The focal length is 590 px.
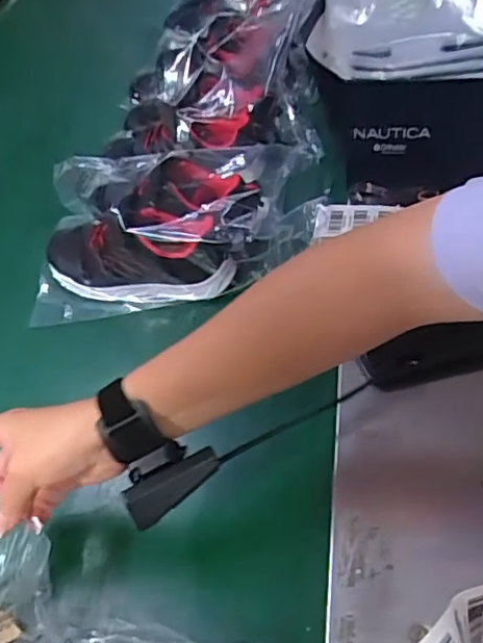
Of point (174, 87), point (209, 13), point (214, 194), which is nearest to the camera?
point (214, 194)

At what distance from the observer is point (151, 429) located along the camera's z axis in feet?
1.32

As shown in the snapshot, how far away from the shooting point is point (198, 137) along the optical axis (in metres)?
0.72

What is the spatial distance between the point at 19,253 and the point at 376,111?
0.46 meters

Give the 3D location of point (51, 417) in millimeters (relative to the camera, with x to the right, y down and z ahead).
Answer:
(-133, 68, 424)

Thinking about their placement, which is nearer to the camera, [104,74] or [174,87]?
[174,87]

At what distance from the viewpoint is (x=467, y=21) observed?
2.382 feet

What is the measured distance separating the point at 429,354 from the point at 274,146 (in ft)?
1.13

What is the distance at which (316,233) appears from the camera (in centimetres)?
60.7

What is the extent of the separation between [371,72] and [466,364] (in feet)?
1.44

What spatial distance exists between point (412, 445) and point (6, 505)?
1.153 feet

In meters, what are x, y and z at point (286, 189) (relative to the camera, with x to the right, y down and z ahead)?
(0.057, -0.163, 0.738)

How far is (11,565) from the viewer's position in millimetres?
421

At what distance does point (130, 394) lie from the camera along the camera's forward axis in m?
0.40

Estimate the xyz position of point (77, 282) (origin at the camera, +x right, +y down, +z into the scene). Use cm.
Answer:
(-17.8, -4.2, 66.1)

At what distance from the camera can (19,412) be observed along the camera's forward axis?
43.8 cm

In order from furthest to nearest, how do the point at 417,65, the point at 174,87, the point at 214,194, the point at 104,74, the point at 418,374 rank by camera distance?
the point at 104,74
the point at 174,87
the point at 417,65
the point at 214,194
the point at 418,374

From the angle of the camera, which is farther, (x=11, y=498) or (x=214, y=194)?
(x=214, y=194)

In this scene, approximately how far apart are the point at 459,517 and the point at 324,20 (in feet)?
1.98

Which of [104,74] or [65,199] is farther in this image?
[104,74]

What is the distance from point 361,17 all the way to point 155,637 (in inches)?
28.07

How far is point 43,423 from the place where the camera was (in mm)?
423

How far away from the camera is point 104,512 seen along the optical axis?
52.7 cm
